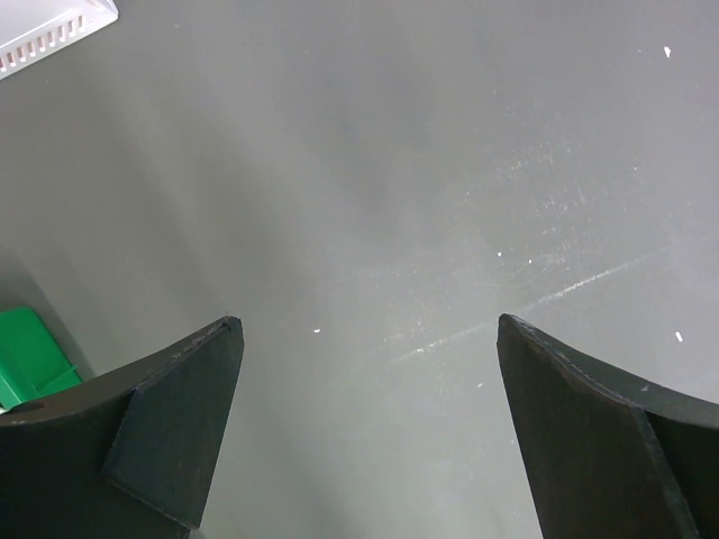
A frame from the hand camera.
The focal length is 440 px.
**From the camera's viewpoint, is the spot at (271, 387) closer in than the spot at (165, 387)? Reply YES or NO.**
NO.

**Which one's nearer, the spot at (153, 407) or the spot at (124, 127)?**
spot at (153, 407)

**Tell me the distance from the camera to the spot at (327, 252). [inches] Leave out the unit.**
11.1

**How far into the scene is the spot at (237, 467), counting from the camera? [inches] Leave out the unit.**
12.4

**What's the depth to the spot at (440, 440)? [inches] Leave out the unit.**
12.4

